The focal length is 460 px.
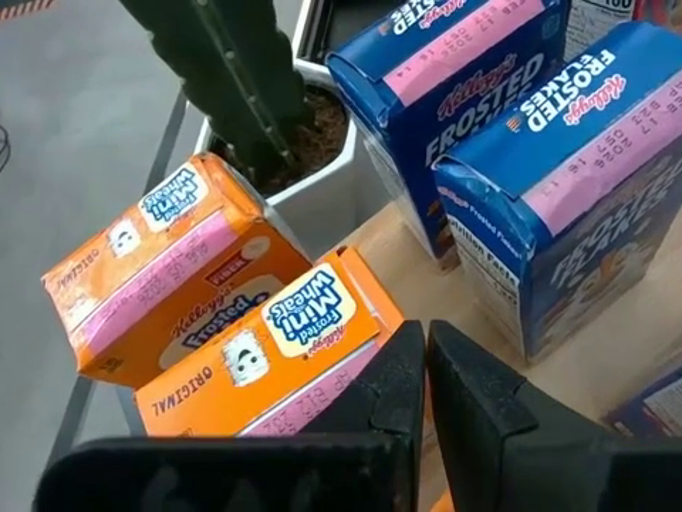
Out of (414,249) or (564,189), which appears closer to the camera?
(564,189)

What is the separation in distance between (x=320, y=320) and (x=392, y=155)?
0.223 feet

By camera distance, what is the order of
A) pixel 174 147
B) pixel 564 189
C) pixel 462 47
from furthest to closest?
1. pixel 174 147
2. pixel 462 47
3. pixel 564 189

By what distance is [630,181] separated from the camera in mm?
110

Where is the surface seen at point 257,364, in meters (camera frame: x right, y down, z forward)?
(-0.020, 0.026, 0.114)

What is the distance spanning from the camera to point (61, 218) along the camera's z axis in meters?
1.938

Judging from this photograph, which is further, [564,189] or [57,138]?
[57,138]

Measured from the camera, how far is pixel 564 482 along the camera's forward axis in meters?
0.041

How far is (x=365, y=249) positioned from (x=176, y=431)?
16.3 cm

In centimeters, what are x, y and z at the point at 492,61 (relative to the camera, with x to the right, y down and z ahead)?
(4.8, -6.2, 14.3)

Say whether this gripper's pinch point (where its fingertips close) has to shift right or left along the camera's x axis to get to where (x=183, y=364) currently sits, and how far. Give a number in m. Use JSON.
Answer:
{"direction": "left", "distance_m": 0.061}

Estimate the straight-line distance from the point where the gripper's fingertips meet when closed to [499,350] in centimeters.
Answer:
12.0

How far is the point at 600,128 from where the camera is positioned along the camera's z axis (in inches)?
4.22

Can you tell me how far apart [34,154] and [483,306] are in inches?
97.72

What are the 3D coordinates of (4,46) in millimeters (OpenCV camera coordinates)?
(-1812, -1136, 2671)

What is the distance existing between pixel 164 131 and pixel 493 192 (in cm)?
204.8

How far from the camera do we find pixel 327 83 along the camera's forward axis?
353 millimetres

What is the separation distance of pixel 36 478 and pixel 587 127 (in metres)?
1.832

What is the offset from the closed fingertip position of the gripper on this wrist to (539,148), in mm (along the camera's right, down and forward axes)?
(29, -47, 3)

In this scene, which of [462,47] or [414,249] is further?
[414,249]

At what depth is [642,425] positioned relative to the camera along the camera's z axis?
141 millimetres

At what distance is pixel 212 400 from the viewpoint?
11.5cm

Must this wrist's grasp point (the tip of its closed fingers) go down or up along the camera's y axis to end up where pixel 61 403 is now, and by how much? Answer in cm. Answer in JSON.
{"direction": "down", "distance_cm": 45.6}

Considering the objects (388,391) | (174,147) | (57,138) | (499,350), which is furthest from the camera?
(57,138)

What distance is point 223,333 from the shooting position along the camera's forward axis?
4.83 inches

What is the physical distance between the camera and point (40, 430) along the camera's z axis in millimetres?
1549
